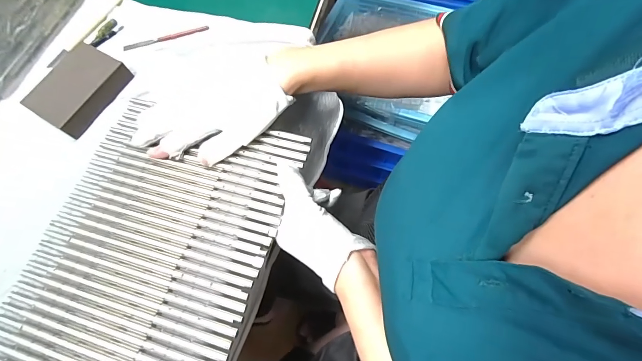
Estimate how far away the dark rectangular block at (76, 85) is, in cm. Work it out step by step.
Endpoints: (105, 53), (48, 122)
True span ~ 10.0 cm
Apparent span = sqrt((105 - 48)**2 + (122 - 53)**2) = 89 px
Focal length ~ 340 px
Depth = focal length * true span / apparent span = 340 * 10.0 / 89 = 38.2 cm
